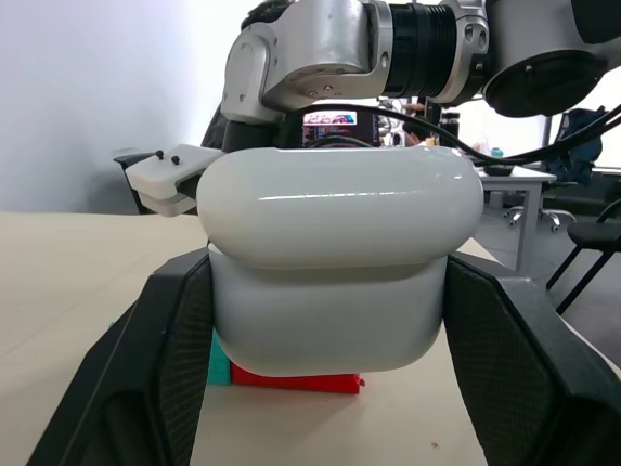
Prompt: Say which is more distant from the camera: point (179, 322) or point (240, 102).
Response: point (240, 102)

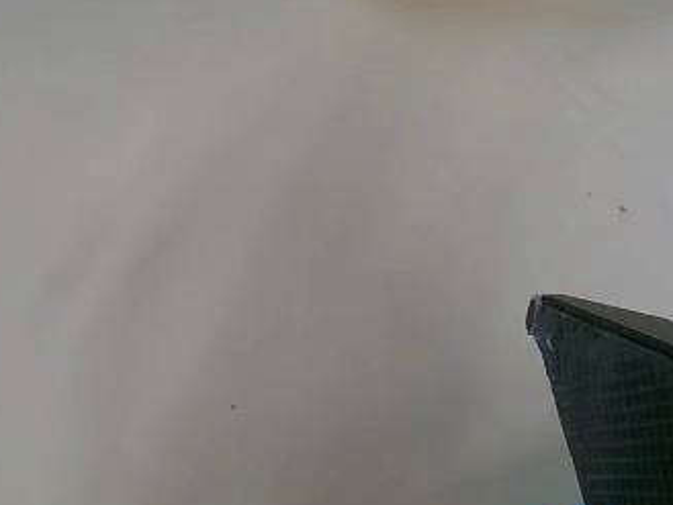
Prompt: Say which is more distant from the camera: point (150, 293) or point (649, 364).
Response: point (150, 293)

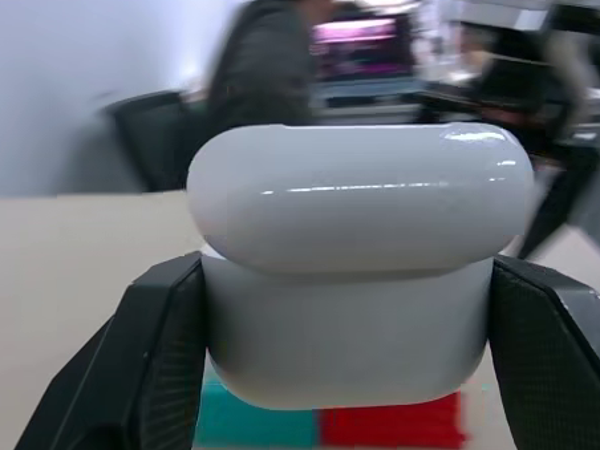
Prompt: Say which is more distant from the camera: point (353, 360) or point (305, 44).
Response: point (305, 44)

